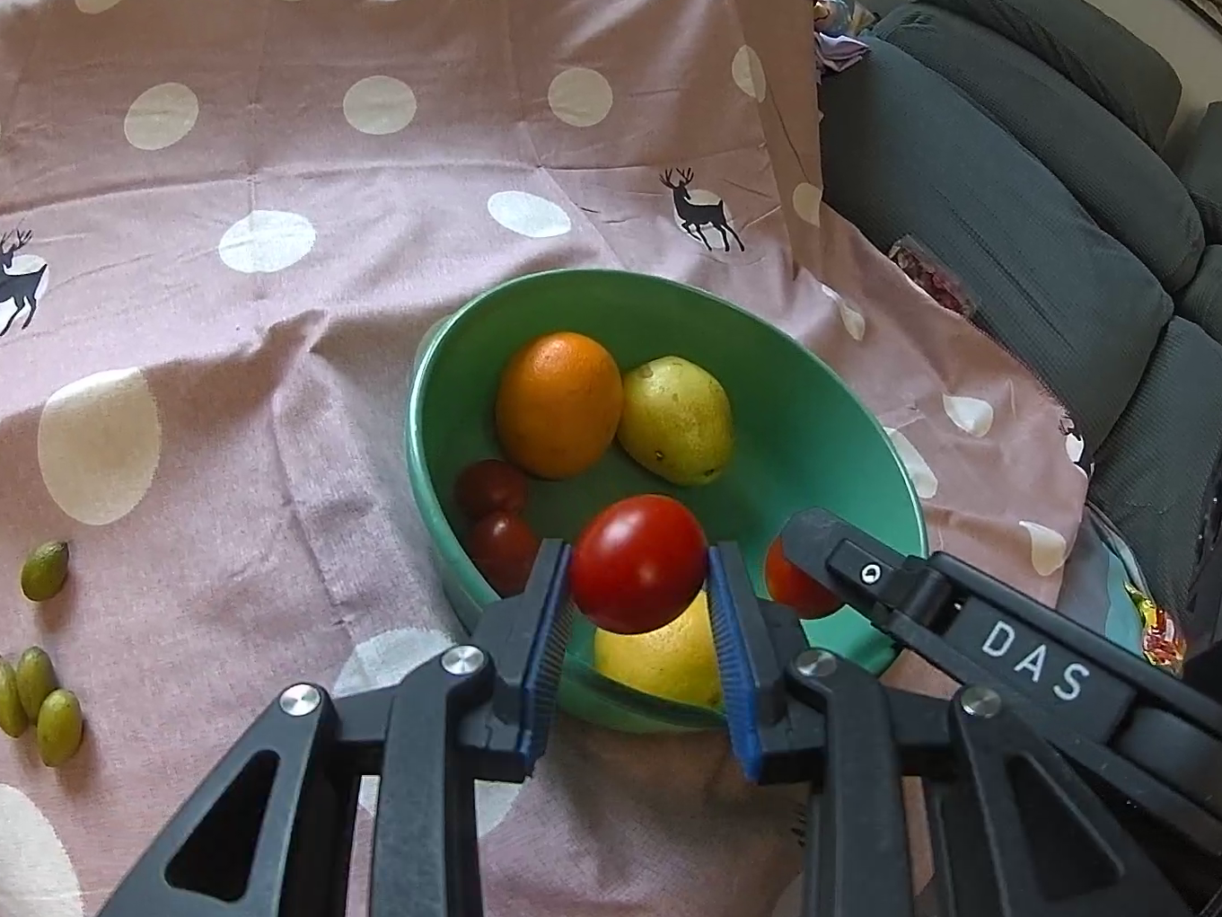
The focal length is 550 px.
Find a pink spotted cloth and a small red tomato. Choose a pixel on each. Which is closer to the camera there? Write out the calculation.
Pink spotted cloth: pixel (264, 154), depth ≈ 30.7 cm
Small red tomato: pixel (637, 563), depth ≈ 10.8 cm
Depths: 10.8 < 30.7
Closer: small red tomato
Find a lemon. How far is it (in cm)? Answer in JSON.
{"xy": [672, 661], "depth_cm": 15.9}
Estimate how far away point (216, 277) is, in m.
0.24
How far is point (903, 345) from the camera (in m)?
0.56
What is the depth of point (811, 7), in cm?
51.3
